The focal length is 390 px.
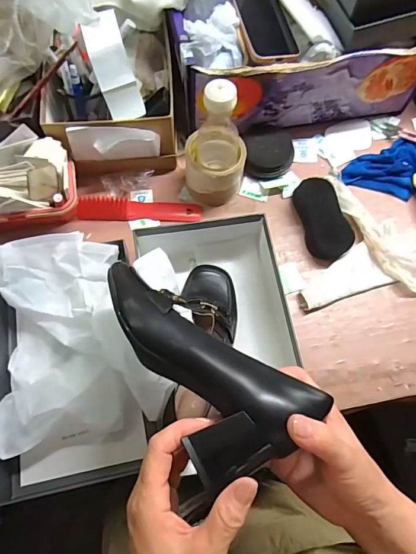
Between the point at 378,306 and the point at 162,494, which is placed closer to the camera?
the point at 162,494

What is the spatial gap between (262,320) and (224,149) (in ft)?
0.824

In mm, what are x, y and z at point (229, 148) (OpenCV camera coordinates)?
(30, -185, 562)

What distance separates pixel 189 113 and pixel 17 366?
0.441 meters

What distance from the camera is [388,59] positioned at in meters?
0.576

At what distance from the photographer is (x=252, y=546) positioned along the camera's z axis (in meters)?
0.405

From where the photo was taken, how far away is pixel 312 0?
0.602m

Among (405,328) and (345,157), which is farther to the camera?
(345,157)

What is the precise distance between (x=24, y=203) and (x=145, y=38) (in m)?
0.367

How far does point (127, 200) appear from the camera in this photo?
0.611 meters

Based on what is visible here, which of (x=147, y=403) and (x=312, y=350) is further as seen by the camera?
(x=312, y=350)

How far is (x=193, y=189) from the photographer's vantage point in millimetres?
601

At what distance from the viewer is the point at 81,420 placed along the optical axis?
0.474 metres

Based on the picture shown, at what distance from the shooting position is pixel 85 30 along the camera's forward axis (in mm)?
529

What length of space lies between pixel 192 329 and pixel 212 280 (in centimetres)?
20.5

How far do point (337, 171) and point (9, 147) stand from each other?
48.9cm

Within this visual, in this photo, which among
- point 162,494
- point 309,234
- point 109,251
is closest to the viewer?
point 162,494

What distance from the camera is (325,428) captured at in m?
0.277

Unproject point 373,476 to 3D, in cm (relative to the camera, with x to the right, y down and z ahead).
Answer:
(12.4, 15.0, 29.4)

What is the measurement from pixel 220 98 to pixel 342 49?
0.232 m

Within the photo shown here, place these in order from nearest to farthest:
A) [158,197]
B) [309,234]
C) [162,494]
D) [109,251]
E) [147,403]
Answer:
1. [162,494]
2. [147,403]
3. [109,251]
4. [309,234]
5. [158,197]

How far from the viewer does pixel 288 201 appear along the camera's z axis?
2.063 ft

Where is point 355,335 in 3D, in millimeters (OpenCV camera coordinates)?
(208, 83, 551)
